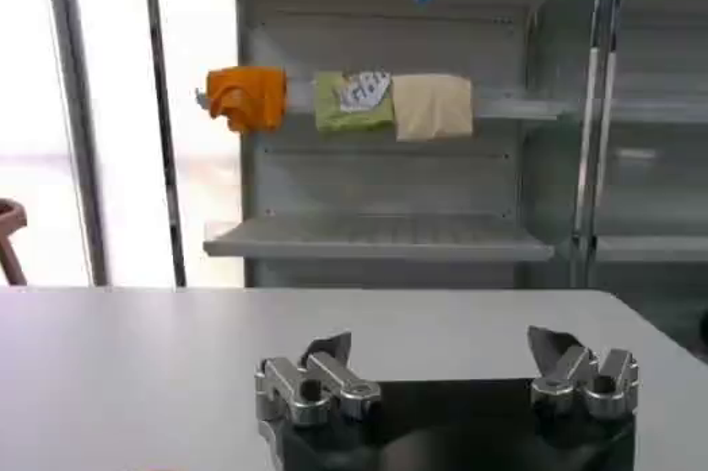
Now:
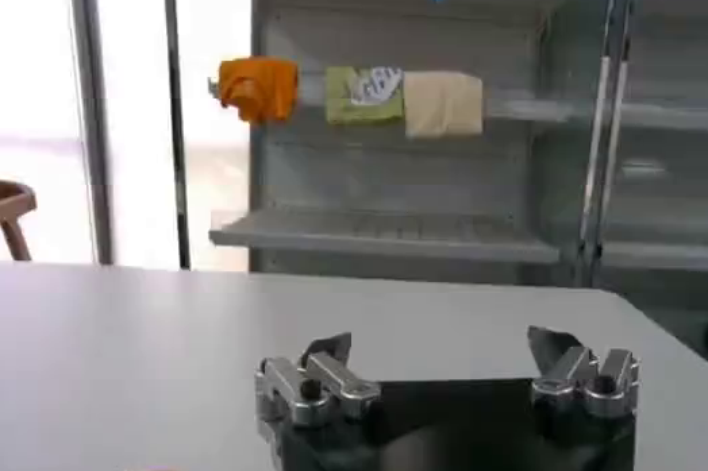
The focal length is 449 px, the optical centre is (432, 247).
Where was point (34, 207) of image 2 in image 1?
[24, 223]
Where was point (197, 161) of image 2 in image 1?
[189, 171]
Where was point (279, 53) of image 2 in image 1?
[265, 60]
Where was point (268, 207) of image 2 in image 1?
[261, 215]
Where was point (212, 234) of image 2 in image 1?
[206, 245]
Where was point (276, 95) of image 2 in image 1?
[265, 103]
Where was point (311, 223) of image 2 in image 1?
[305, 230]
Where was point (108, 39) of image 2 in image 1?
[93, 52]
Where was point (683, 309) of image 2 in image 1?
[678, 300]
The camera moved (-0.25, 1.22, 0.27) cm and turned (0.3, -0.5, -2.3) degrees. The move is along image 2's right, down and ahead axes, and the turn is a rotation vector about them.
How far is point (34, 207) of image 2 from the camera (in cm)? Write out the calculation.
Match in image 1: (24, 223)
Lens distortion: small
Corrected for the turn = (24, 223) rotated by (-0.3, 0.5, 2.3) degrees = (32, 209)
Disparity in x = 32 - 34 = -2 px, too small to triangulate
Estimated depth ≈ 147.6 cm
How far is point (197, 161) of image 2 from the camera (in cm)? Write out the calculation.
Match in image 1: (189, 171)
Lens distortion: small
Corrected for the turn = (189, 171) rotated by (-0.3, 0.5, 2.3) degrees = (197, 164)
Disparity in y = 164 - 161 = 3 px, too small to triangulate
Estimated depth ≈ 167.6 cm
